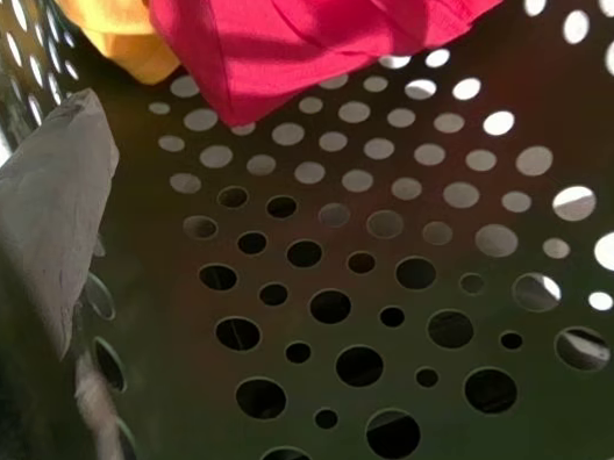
pixel (254, 76) camera depth = 0.28 m
pixel (544, 443) camera distance = 0.25 m
pixel (271, 57) z distance from camera = 0.28 m
camera-to-pixel (259, 160) distance = 0.35 m
